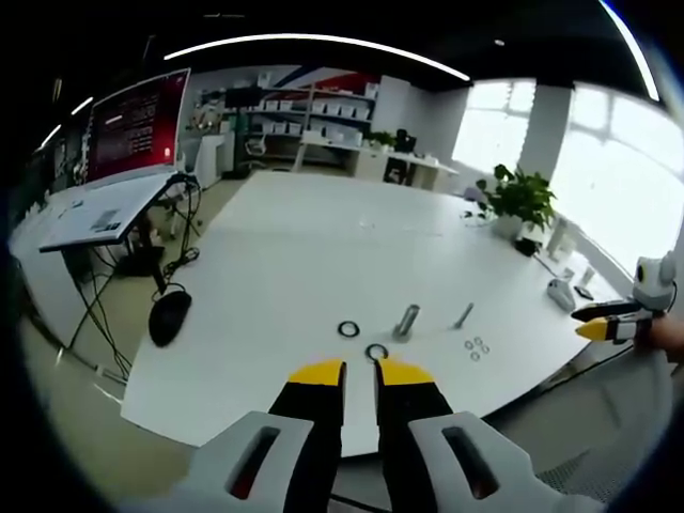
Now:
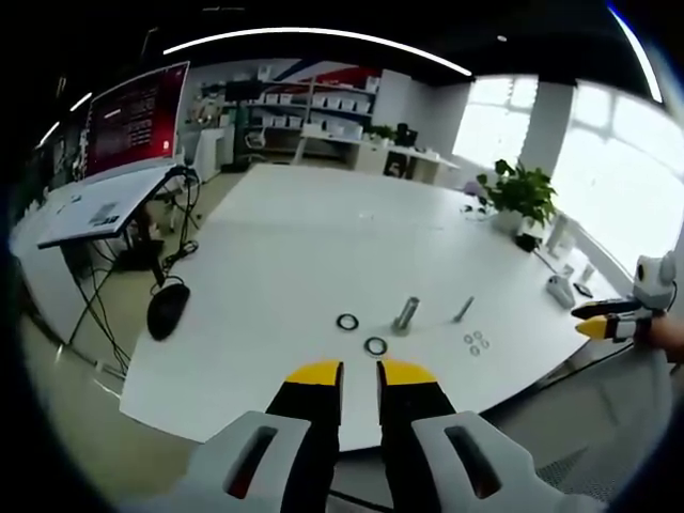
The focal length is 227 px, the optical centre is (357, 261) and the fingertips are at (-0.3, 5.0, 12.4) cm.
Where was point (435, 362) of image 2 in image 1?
[435, 367]
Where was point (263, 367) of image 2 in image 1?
[263, 374]
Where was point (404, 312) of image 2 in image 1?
[405, 319]
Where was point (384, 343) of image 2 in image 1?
[385, 349]
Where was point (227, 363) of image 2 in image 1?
[228, 370]
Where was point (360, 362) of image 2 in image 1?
[362, 369]
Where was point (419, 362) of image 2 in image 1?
[417, 363]
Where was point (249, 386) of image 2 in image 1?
[250, 392]
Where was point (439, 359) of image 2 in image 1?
[440, 365]
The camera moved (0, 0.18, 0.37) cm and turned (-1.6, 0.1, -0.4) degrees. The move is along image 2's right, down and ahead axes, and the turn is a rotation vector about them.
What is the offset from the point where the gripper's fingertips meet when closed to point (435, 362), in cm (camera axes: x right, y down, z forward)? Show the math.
Same point in image 1: (435, 367)
Lens distortion: too large to triangulate
Estimated depth ≈ 31.7 cm
Right of the camera ≈ 12.3 cm
Down from the camera ≈ 16.0 cm
From the fingertips = (right, down, depth) - fingertips = (12.3, 16.0, 31.7) - (-0.3, 5.0, 12.4) = (12.6, 11.0, 19.3) cm
Between the fingers? no
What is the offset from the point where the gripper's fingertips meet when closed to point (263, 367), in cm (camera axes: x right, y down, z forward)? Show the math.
Same point in image 1: (263, 374)
Lens distortion: too large to triangulate
Estimated depth ≈ 26.4 cm
Right of the camera ≈ -12.7 cm
Down from the camera ≈ 14.3 cm
From the fingertips = (right, down, depth) - fingertips = (-12.7, 14.3, 26.4) - (-0.3, 5.0, 12.4) = (-12.4, 9.3, 14.0) cm
Between the fingers? no
